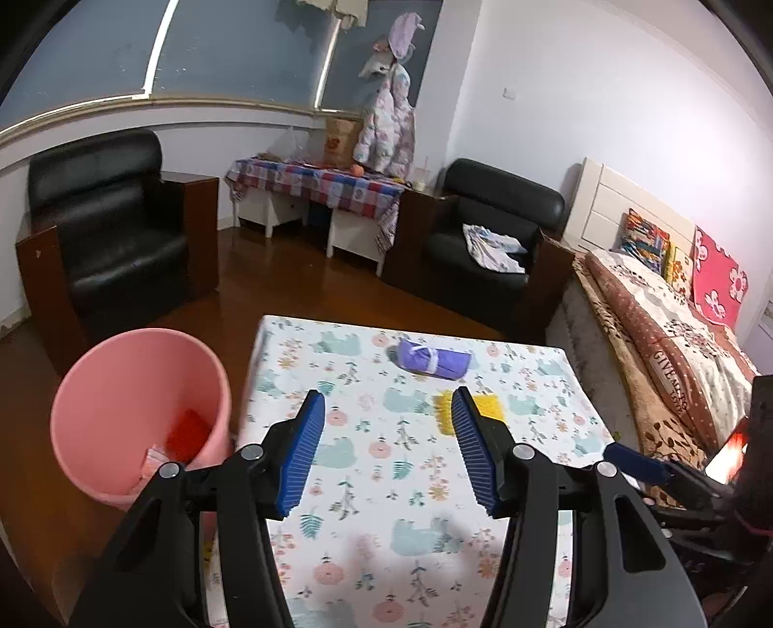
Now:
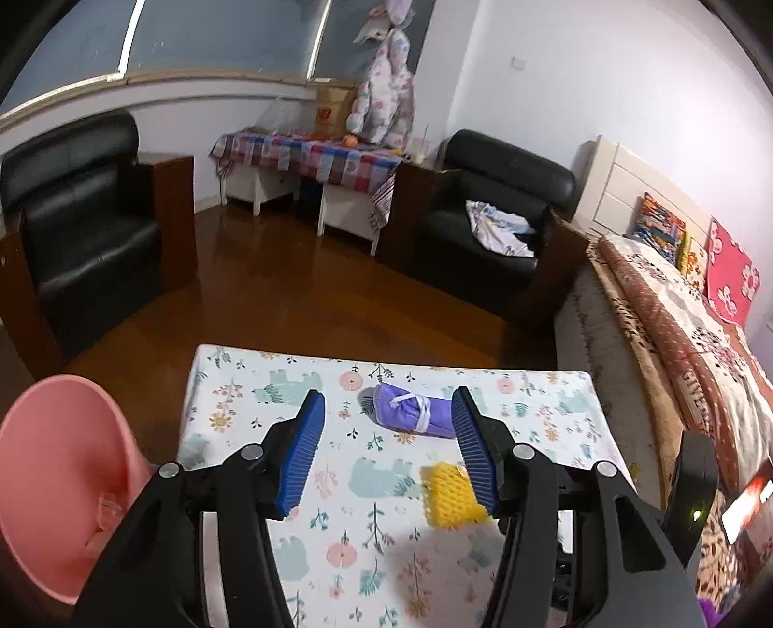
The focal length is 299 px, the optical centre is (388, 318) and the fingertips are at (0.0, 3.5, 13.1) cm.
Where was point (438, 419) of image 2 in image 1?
[444, 363]
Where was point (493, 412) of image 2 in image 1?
[485, 370]
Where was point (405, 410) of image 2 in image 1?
[420, 355]
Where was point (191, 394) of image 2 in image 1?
[260, 345]
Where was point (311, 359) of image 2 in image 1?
[350, 326]
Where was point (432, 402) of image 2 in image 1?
[439, 352]
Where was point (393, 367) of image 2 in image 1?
[410, 333]
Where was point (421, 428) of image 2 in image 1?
[431, 369]
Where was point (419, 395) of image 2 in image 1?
[429, 347]
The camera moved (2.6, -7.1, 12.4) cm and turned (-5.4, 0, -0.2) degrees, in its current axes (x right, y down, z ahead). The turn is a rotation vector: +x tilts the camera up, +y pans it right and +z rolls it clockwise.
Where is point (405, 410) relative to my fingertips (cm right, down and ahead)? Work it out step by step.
Same point in image 1: (420, 355)
Lens distortion: small
Without the rotation = (420, 355) rotated by (5.4, 0, 0.2) degrees = (420, 327)
Parallax in y = 327 - 410 = -83 px
Pixels from centre = 327 - 318 = 9 px
Depth = (focal length * move down - pixels from centre * move ahead) / parallax = (299 * (-7.1) - 9 * 12.4) / (-83) = (-2122.9 - 111.6) / (-83) = -2234.5 / (-83) = 26.9 cm
Right of the camera: about 1.6 cm
Down from the camera: about 8.5 cm
From the fingertips = (right, down, depth) - fingertips = (1.6, 8.5, 26.9) - (0.0, 3.5, 13.1) = (1.6, 5.0, 13.8) cm
Between the fingers? no
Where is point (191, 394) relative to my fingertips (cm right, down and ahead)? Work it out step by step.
Same point in image 1: (260, 345)
Lens distortion: too large to triangulate
Depth: about 23.5 cm
Right of the camera: about -19.0 cm
Down from the camera: about 7.3 cm
From the fingertips = (right, down, depth) - fingertips = (-19.0, 7.3, 23.5) - (0.0, 3.5, 13.1) = (-19.0, 3.8, 10.4) cm
Between the fingers? no
